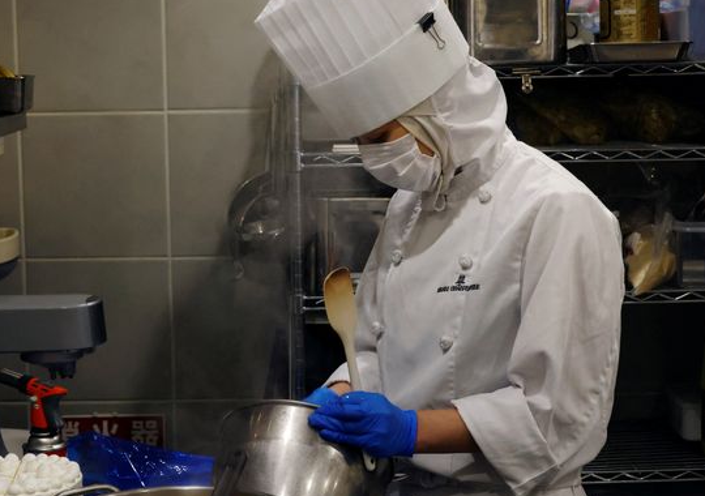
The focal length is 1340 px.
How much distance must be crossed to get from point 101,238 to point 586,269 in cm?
160

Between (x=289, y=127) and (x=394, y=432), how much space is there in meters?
1.16

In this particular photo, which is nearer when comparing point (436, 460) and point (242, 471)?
point (242, 471)

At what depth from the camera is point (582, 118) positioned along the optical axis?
2.84 m

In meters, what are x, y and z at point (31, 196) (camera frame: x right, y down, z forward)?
(-0.77, -0.12, 3.16)

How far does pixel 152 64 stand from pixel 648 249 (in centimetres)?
121

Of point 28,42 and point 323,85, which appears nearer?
point 323,85

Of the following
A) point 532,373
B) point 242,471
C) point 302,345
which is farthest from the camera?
point 302,345

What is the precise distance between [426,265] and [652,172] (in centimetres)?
119

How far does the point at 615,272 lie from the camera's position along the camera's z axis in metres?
1.93

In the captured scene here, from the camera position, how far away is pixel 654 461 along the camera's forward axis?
2.91 meters

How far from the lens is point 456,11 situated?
2.67 meters

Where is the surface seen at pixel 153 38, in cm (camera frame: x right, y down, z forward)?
(-47, -49, 313)

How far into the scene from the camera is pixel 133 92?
10.3 ft

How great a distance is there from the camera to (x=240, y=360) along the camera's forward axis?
3224 mm

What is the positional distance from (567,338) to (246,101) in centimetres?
147

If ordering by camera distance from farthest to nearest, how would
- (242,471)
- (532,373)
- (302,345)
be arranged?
(302,345) → (532,373) → (242,471)

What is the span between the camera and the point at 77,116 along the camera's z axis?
314cm

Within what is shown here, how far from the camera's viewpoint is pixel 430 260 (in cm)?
206

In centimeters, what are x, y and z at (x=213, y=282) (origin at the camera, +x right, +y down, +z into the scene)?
(-33, 8, 320)

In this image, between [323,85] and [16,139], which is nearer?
[323,85]

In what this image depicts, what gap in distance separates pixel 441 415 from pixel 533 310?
20 cm

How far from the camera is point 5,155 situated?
10.3 feet
